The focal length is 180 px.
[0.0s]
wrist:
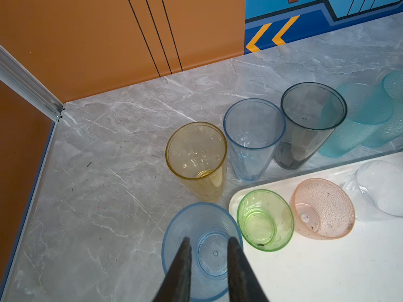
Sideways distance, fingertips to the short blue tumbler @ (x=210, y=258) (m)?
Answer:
right: 0.004 metres
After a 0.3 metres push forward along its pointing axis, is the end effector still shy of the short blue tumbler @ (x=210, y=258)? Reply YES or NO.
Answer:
NO
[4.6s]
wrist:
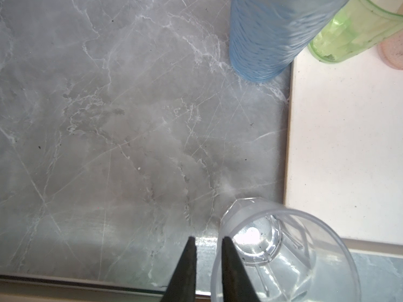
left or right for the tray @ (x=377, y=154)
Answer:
right
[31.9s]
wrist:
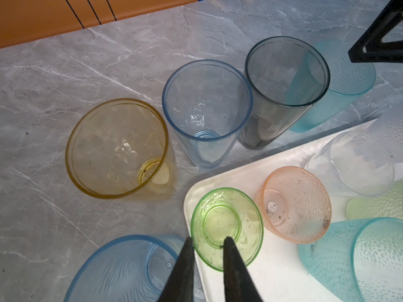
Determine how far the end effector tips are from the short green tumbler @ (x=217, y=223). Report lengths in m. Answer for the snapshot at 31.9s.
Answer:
0.168 metres
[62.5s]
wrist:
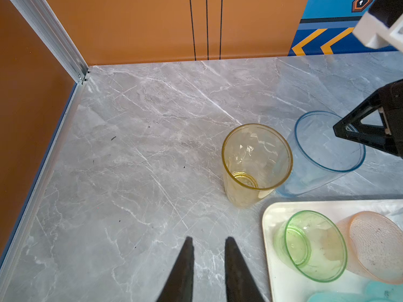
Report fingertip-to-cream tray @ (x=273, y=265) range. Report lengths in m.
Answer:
0.243 metres
